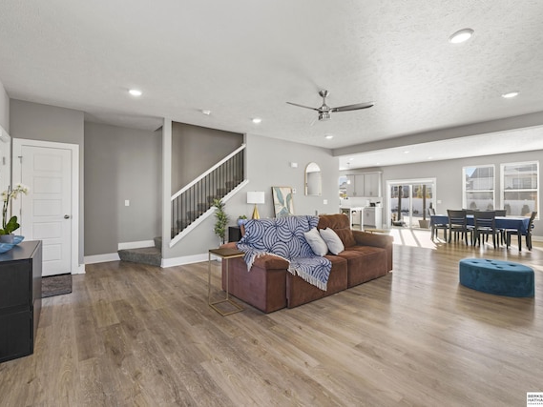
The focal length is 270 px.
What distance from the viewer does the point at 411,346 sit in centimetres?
239

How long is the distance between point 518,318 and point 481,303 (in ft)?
1.47

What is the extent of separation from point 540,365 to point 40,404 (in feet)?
11.8

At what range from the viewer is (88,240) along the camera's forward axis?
18.5 feet

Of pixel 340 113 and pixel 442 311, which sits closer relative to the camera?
pixel 442 311

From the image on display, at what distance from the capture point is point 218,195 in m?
6.61

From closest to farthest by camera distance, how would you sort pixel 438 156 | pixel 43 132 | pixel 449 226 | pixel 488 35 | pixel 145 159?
pixel 488 35, pixel 43 132, pixel 145 159, pixel 449 226, pixel 438 156

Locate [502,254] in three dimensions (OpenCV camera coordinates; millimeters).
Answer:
(5445, 1214, 6280)

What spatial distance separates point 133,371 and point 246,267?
1.59 m

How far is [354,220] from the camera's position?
12.6 meters

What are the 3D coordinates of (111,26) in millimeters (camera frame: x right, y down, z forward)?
(-1457, -1616, 2510)

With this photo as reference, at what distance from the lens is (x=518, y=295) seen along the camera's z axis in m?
3.55

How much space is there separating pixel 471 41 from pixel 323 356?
332cm

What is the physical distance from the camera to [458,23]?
2.38 metres

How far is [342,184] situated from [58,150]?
1184cm

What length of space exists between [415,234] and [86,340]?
10.4 meters

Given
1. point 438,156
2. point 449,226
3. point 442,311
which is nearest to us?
point 442,311

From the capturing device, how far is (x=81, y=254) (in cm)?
494

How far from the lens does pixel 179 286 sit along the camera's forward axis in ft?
13.6

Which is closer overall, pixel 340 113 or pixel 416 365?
pixel 416 365

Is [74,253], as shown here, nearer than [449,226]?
Yes

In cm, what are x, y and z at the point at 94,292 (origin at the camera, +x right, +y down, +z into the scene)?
(-249, 125, 390)

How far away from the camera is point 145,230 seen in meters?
6.47
